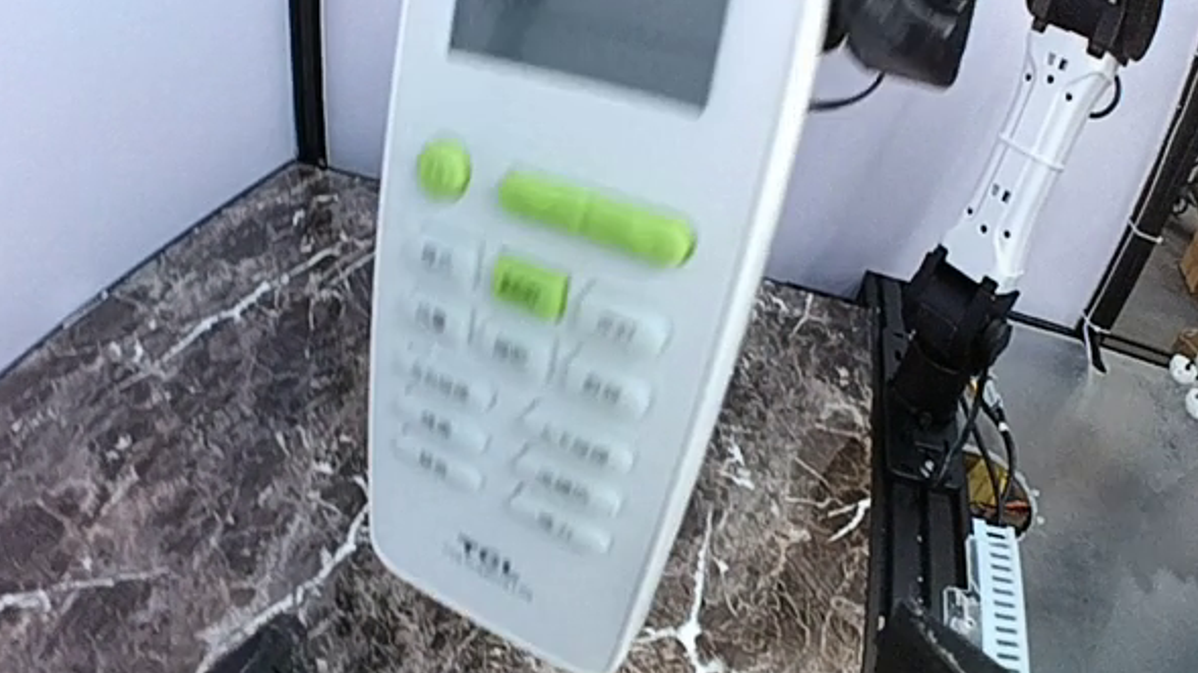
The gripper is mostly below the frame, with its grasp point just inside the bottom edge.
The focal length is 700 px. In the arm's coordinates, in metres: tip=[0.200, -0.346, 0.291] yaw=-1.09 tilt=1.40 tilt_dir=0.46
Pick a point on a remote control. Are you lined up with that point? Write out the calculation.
Remote control: at (580, 204)
Spot straight below the gripper: below the picture
Gap right in the picture ≈ -0.008 m
Gap up in the picture ≈ 0.029 m
Picture right, in the arm's axes = (cos(yaw), sin(yaw)) = (cos(-1.09), sin(-1.09)) = (0.462, -0.887)
Picture up, in the arm's axes = (-sin(yaw), cos(yaw)) = (0.887, 0.462)
Move = gap right · picture right + gap up · picture up = -0.008 · (0.462, -0.887) + 0.029 · (0.887, 0.462) = (0.022, 0.020) m
New position = tip + move = (0.200, -0.346) + (0.022, 0.020) = (0.222, -0.326) m
Length of the move = √(0.022² + 0.020²) = 0.030 m
Lined up (within 0.02 m)? 0.030 ≥ 0.02, so no
